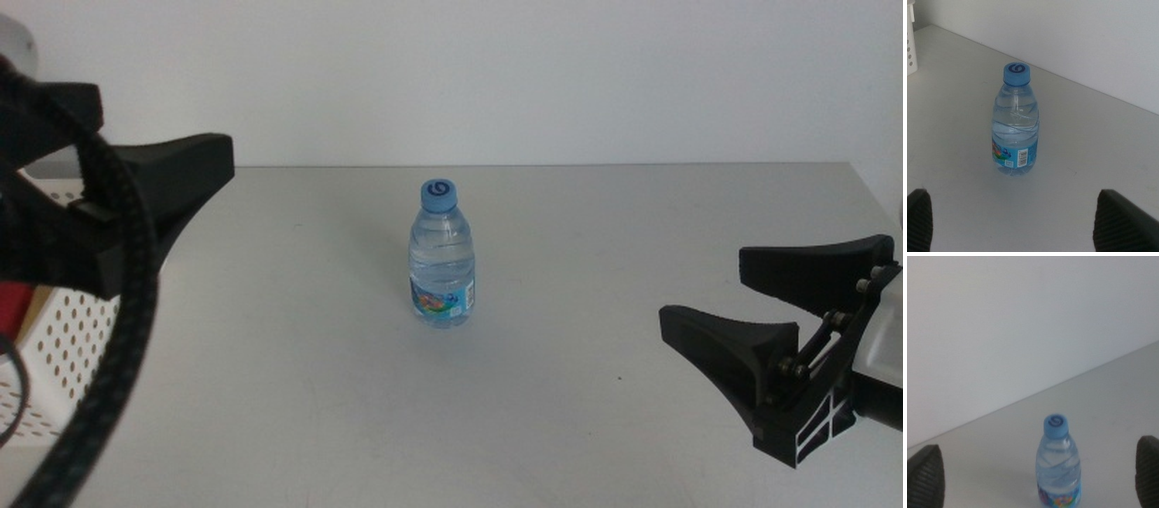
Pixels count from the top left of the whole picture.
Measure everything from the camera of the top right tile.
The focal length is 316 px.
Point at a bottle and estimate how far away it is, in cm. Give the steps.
Position in the image: (1016, 122)
Endpoints: (992, 118), (1038, 118)
Size in the image = 1038 - 992 = 46 px
Actual size ≈ 5.9 cm
Depth = focal length * actual size / size in the image = 316 * 5.9 / 46 = 40.5 cm
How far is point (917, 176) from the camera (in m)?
0.47
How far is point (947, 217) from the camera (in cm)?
41.5
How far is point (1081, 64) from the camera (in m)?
0.60
